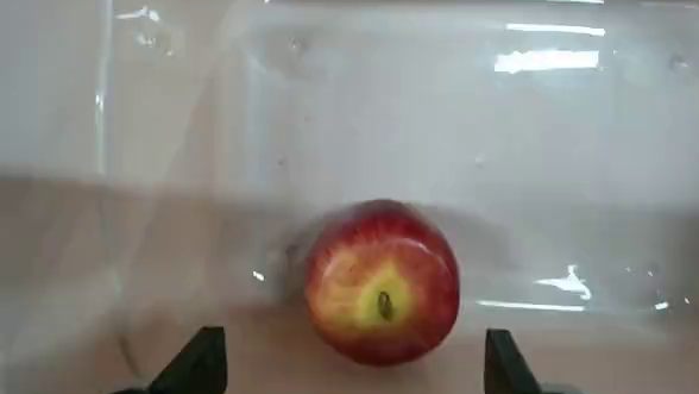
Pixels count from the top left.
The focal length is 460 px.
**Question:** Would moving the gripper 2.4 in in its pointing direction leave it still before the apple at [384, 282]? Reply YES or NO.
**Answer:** NO

